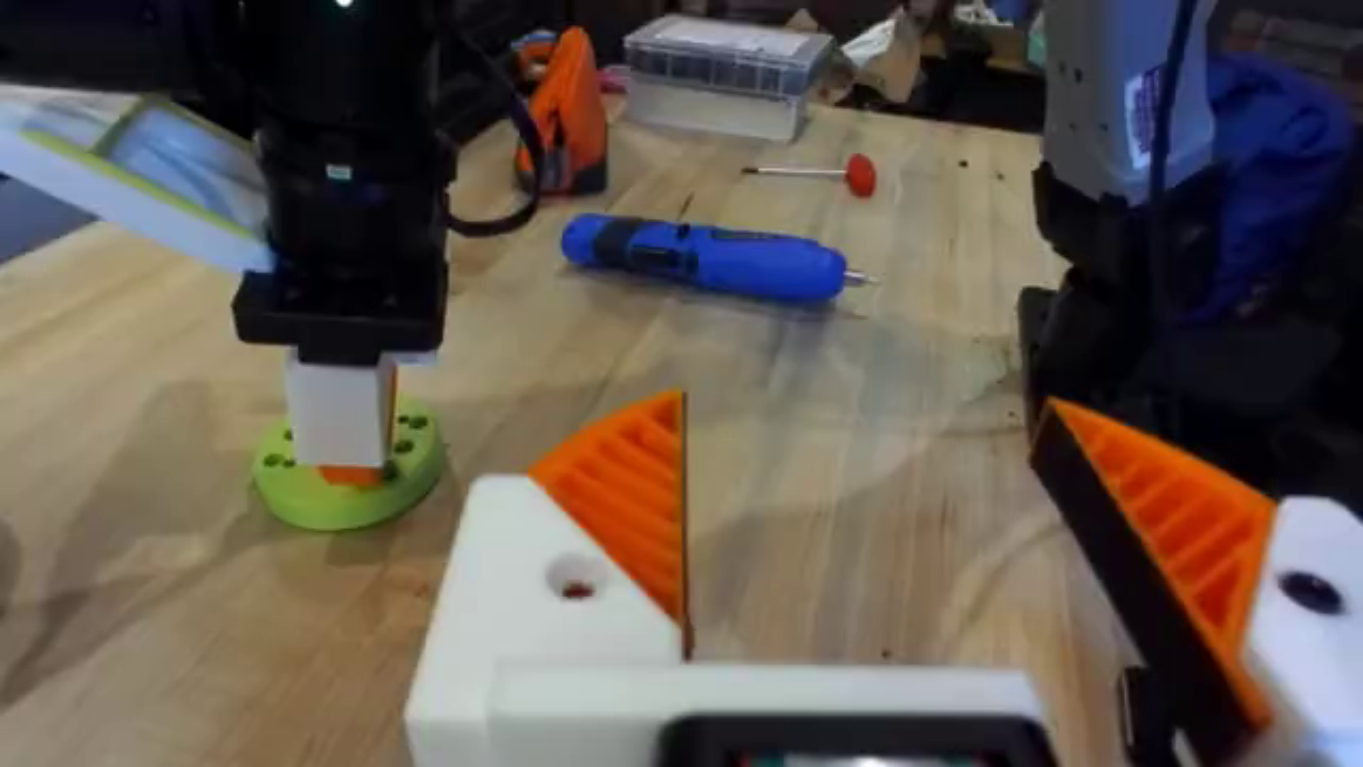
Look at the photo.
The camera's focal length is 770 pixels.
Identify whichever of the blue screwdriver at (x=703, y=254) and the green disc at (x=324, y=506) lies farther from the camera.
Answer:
the blue screwdriver
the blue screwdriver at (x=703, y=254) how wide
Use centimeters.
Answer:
4.5 centimeters
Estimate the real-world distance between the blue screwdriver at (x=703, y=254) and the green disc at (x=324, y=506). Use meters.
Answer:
0.296 meters
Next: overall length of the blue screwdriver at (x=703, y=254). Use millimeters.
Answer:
208 millimeters
